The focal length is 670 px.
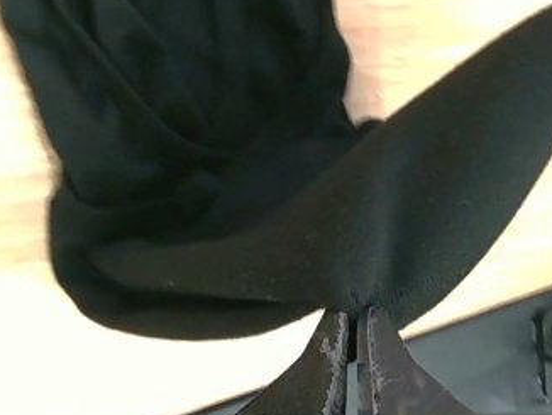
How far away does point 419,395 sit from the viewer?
90mm

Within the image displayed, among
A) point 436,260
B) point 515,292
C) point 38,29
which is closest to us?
point 436,260

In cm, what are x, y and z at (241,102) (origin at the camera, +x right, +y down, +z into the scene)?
(-1.6, -5.1, 33.6)

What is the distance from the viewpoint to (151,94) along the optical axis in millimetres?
314

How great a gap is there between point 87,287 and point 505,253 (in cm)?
27.0

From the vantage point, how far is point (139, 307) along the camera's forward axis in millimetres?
313

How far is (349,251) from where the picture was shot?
151 millimetres

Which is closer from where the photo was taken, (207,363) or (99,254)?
(99,254)

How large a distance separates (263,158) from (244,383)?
0.119 meters

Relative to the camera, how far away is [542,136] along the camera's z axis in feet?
0.582

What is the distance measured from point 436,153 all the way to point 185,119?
0.576 feet

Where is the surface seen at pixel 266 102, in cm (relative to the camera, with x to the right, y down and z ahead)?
(-0.4, -5.3, 34.2)

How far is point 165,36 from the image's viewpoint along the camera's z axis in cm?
31.9

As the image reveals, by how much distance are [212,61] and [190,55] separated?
0.42 inches

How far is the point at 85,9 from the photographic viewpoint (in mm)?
301

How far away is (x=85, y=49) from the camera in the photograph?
0.298 m

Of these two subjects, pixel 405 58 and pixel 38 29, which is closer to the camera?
pixel 38 29

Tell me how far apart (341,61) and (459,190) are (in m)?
0.205

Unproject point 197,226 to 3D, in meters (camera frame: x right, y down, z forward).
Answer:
(-0.036, 0.009, 0.326)

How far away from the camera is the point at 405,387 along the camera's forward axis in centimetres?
9.3

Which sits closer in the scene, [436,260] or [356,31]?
[436,260]

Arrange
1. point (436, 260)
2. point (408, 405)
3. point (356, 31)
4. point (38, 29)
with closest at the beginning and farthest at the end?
point (408, 405) < point (436, 260) < point (38, 29) < point (356, 31)
